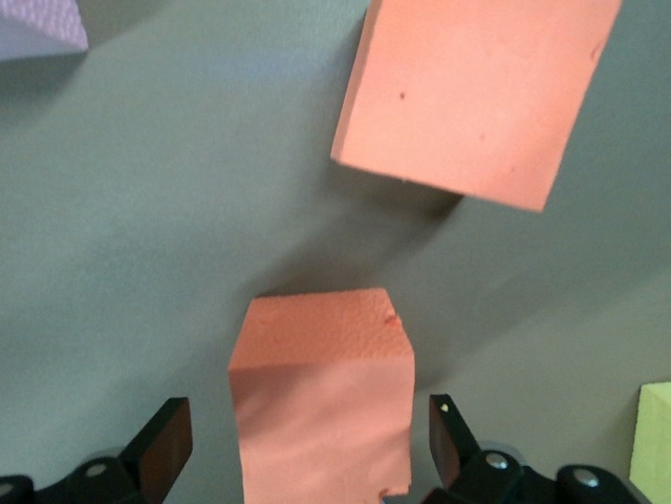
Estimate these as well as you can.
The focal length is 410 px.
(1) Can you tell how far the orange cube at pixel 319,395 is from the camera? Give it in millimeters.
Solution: I'd estimate 129 millimeters.
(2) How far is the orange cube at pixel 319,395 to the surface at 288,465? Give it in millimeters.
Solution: My estimate is 29 millimeters.
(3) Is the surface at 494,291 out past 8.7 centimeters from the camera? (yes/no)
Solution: Yes.
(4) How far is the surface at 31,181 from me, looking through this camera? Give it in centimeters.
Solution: That's 16.3 centimeters.
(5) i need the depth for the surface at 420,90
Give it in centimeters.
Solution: Close to 10.8 centimeters.
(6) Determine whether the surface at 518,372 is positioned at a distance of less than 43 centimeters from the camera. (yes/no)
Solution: Yes.
